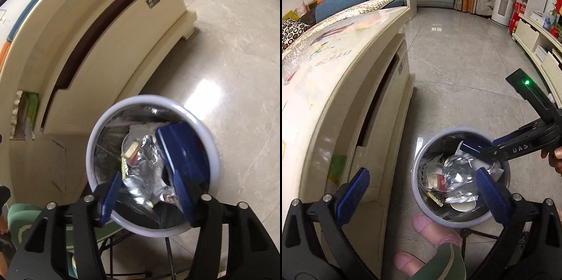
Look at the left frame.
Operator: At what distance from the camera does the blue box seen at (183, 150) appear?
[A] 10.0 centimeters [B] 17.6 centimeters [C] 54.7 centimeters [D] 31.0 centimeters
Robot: [B] 17.6 centimeters
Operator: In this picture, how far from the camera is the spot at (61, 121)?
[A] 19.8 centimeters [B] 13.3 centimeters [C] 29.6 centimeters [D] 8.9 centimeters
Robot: [C] 29.6 centimeters
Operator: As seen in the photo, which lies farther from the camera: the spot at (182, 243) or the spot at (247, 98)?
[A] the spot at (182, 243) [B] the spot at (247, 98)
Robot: [A] the spot at (182, 243)
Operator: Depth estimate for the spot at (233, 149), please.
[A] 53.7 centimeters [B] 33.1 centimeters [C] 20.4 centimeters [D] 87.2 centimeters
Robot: [B] 33.1 centimeters
